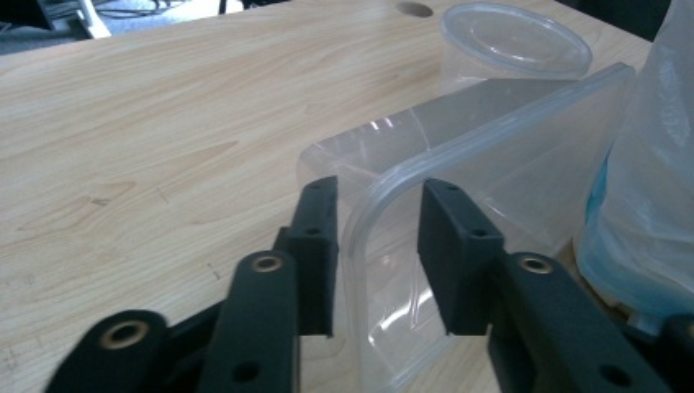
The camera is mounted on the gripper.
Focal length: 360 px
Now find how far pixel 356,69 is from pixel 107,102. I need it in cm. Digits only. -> 21.4
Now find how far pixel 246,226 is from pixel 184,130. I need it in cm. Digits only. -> 10.3
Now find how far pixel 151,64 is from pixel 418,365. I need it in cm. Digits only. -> 32.0
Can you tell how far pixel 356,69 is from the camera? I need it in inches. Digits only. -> 13.6
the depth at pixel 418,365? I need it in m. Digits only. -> 0.174
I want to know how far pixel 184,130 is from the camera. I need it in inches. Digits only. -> 10.4
